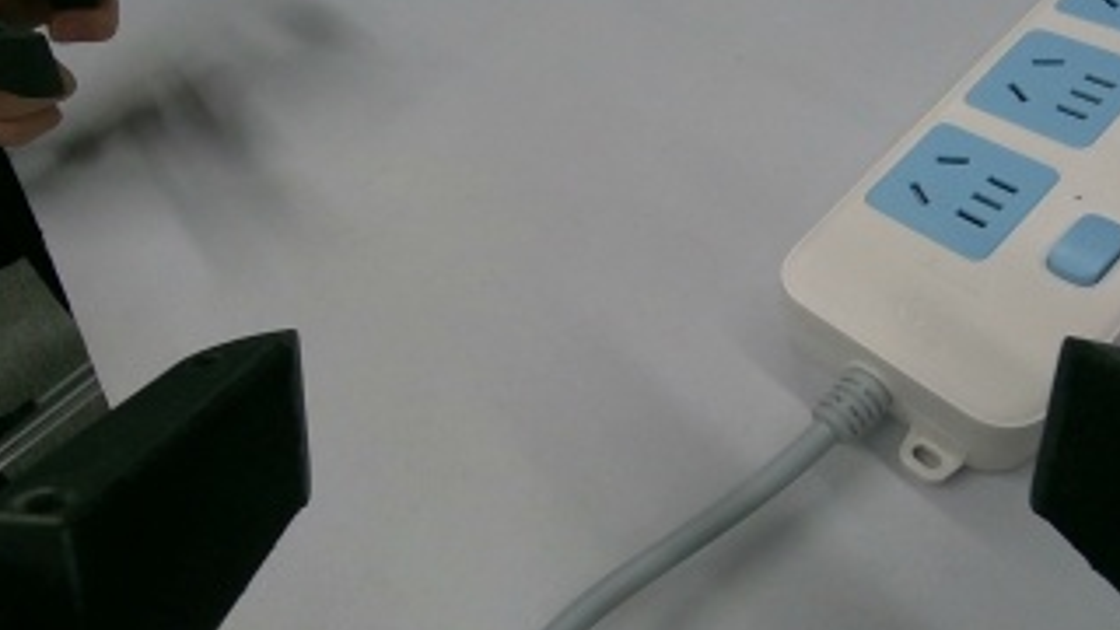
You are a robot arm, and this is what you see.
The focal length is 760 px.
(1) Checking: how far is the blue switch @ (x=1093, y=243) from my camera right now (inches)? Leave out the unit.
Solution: 6.7
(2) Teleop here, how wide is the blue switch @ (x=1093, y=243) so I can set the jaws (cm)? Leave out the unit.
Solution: 1.2
